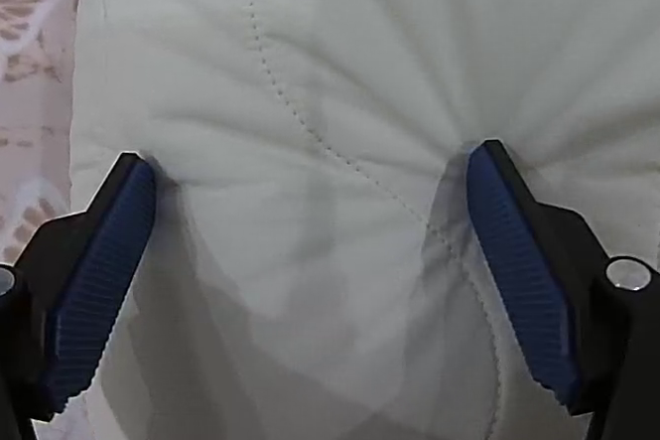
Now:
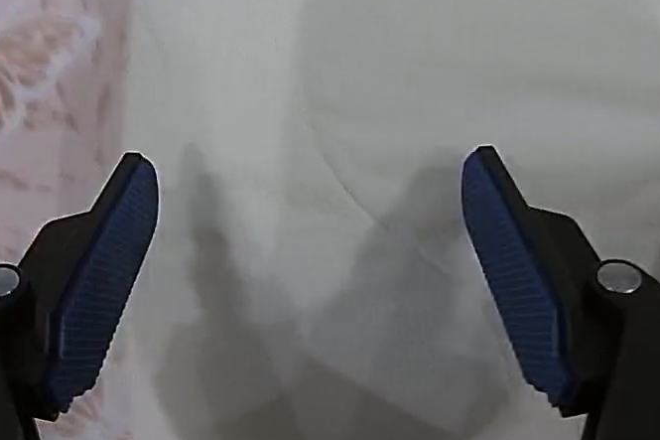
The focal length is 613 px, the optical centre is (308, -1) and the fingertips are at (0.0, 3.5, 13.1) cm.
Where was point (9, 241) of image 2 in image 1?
out of view
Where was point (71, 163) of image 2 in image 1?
[51, 114]
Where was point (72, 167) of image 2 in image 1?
[52, 118]
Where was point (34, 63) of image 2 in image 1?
[16, 15]
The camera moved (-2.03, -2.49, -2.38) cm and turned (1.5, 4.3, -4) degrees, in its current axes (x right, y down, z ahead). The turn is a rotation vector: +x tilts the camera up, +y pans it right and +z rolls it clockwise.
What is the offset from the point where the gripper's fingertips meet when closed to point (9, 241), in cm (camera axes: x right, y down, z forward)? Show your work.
In image 1: out of view, so can't triangulate
Estimated depth ~ 21.2 cm
Right of the camera ~ -12.0 cm
Down from the camera ~ 9.8 cm
Offset = (right, down, depth) - fingertips = (-12.0, 9.8, 21.2) - (0.0, 3.5, 13.1) = (-12.0, 6.3, 8.1) cm
Is that point where the fingertips would close? no
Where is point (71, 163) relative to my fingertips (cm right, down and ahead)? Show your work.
In image 1: (51, 114)
Lens distortion: noticeable, but triangulation still works here
Without the rotation = (51, 114) rotated by (-1.5, -4.3, 4) degrees = (-15, 115)
Parallax in x = -15 - 71 = -86 px
Pixels from centre = -15 - 308 = -323 px
Depth = (focal length * move right - pixels from centre * move ahead) / parallax = (613 * (-2.03) - (-323) * (-2.38)) / (-86) = (-1244.39 - 768.74) / (-86) = -2013.13 / (-86) = 23.4 cm
Right of the camera ~ -9.8 cm
Down from the camera ~ 6.8 cm
Offset = (right, down, depth) - fingertips = (-9.8, 6.8, 23.4) - (0.0, 3.5, 13.1) = (-9.8, 3.3, 10.3) cm
Is that point where the fingertips would close? no
